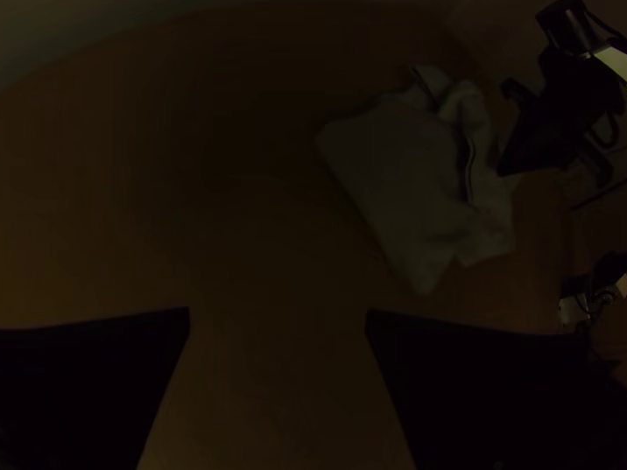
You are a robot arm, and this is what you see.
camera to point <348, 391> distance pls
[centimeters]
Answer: About 22.4 cm.
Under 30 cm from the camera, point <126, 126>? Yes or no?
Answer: Yes.
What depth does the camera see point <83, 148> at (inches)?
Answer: About 8.0 in.
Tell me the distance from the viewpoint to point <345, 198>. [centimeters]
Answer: About 28.0 cm.
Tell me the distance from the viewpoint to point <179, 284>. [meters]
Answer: About 0.203 m.
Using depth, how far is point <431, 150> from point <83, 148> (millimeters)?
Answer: About 353 mm.
